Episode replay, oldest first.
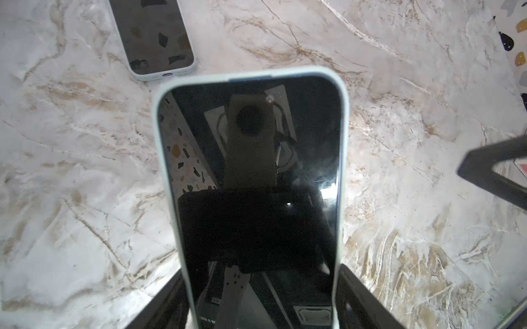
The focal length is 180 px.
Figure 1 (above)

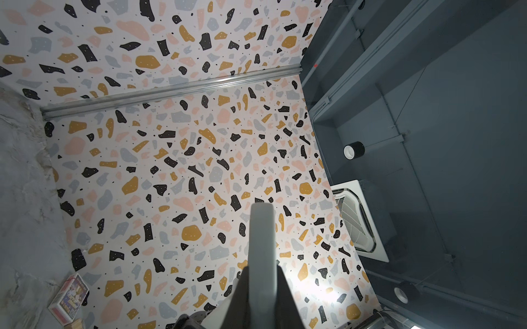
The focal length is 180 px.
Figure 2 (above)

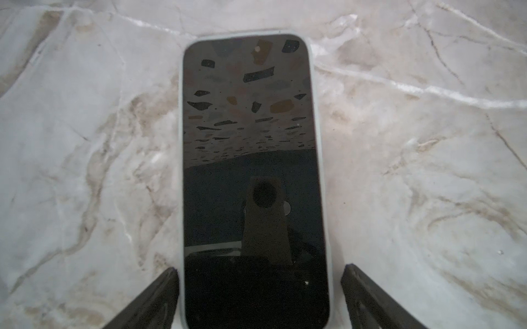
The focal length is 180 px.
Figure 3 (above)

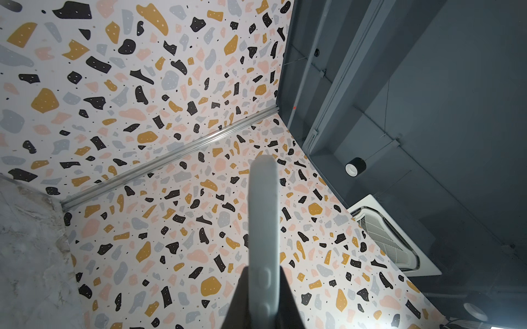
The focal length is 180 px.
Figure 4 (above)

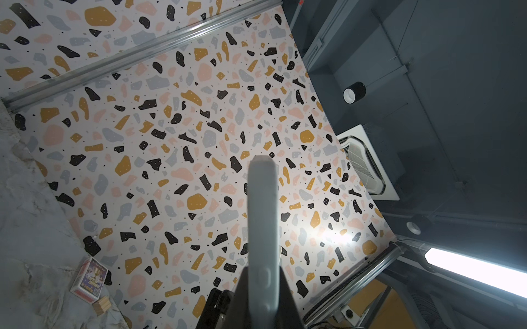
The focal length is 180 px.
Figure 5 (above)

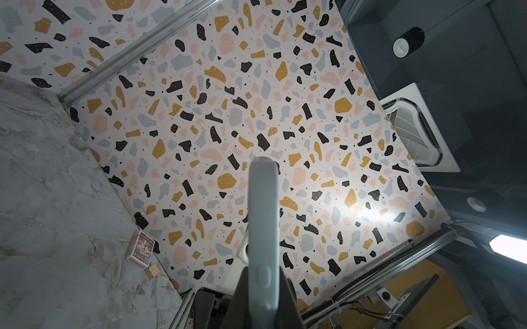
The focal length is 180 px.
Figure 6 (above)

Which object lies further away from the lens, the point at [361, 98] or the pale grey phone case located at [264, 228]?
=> the point at [361, 98]
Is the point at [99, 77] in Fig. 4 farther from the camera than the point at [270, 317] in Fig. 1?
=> yes
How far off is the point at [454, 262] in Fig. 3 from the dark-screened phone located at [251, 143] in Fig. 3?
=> around 4.9 in
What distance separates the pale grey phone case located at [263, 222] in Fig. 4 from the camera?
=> around 2.5 in
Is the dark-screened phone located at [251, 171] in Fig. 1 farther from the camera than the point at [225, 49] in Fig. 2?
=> no
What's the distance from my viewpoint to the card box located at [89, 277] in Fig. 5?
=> around 17.6 in
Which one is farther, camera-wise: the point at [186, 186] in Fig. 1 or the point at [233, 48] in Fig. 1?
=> the point at [233, 48] in Fig. 1
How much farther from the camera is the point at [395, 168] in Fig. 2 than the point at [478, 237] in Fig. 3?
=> 96.7 in
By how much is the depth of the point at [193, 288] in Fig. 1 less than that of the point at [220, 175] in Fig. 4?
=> 28.6 in
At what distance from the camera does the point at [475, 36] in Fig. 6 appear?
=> around 71.7 in
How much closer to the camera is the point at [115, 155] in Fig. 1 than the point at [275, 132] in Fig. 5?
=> 21.5 in
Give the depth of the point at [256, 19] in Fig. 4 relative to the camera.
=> around 23.6 in
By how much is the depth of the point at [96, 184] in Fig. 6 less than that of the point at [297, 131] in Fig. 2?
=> 13.0 in
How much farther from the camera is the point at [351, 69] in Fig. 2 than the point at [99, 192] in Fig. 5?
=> 66.2 in
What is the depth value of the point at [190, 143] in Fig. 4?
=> around 32.0 in
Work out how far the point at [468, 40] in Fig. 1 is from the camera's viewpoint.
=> around 13.9 in
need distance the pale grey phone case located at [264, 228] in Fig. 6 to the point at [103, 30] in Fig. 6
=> around 28.8 in
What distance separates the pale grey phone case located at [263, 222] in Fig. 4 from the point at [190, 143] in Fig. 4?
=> around 32.3 in
